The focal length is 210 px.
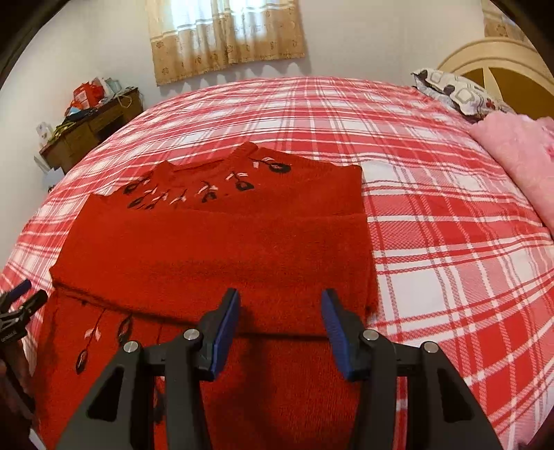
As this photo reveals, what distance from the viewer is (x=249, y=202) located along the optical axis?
0.202 metres

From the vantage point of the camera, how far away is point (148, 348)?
6.7 centimetres

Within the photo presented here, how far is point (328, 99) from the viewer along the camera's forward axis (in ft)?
1.595

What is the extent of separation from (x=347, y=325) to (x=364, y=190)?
0.179 metres

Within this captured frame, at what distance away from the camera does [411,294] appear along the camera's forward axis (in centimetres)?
13.6

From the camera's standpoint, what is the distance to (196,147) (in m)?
0.340

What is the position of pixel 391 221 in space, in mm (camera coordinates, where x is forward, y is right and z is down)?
(188, 109, -16)

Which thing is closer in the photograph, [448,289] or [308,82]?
[448,289]

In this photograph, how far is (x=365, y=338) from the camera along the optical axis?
7.2 cm

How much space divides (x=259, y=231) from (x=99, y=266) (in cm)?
18.6

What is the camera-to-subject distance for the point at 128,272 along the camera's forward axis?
161 millimetres

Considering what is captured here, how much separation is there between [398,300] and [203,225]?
7.03 inches

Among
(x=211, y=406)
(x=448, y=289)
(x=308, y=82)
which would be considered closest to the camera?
(x=211, y=406)

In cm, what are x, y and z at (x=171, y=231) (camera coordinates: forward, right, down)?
(19.1, -10.7, -0.7)

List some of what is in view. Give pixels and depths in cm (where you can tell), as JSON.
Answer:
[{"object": "red plaid bed", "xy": [432, 221], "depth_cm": 18.0}, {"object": "cluttered wooden desk", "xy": [90, 127]}, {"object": "red knit sweater", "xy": [215, 256], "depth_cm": 16.4}, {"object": "pink blanket", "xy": [519, 162]}, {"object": "patterned pillow", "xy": [454, 90]}, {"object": "cream headboard", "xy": [501, 58]}]

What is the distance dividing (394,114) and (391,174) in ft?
0.988

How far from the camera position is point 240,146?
27.5cm

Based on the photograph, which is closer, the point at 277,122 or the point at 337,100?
the point at 277,122
